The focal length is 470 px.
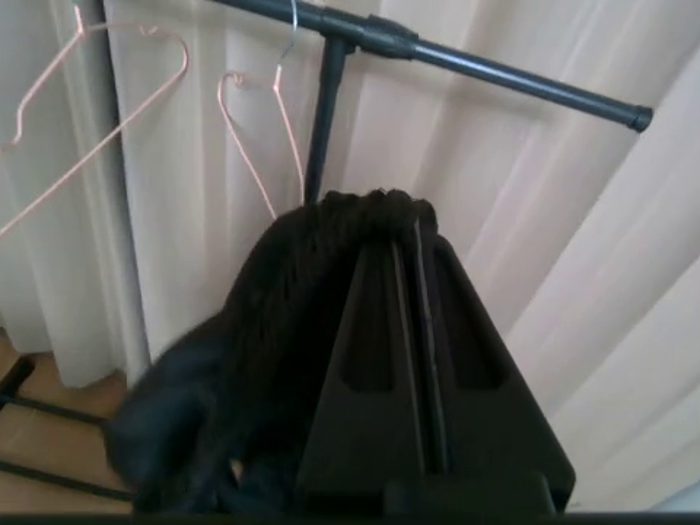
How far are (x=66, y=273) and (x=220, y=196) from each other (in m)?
0.519

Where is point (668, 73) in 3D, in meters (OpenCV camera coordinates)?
(0.385, -0.229, 0.555)

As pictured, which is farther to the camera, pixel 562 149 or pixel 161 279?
pixel 161 279

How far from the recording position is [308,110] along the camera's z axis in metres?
0.732

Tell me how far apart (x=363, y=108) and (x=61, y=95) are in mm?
557

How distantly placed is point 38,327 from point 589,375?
4.673 feet

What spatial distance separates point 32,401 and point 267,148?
3.489ft

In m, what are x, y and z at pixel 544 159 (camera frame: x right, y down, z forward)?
(0.283, -0.150, 0.681)

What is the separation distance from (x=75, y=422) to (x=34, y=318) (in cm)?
30.5

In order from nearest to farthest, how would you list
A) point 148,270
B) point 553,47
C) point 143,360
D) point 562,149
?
point 553,47 < point 562,149 < point 148,270 < point 143,360

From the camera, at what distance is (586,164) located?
2.187ft

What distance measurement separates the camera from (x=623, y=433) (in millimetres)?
1055

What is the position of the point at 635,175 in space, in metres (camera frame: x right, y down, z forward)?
(0.396, -0.121, 0.642)

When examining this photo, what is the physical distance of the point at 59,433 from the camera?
4.188 feet

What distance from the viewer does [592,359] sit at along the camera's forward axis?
0.925m

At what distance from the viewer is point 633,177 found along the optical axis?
644 mm

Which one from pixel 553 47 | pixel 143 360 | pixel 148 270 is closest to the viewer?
pixel 553 47

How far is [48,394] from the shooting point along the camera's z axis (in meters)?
1.348

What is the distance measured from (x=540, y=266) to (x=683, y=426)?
0.558 metres

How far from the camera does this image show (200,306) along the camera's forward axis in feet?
3.736

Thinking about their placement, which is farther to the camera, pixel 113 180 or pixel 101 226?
pixel 101 226

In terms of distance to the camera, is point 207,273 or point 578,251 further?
point 207,273

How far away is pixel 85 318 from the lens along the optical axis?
124.0 centimetres
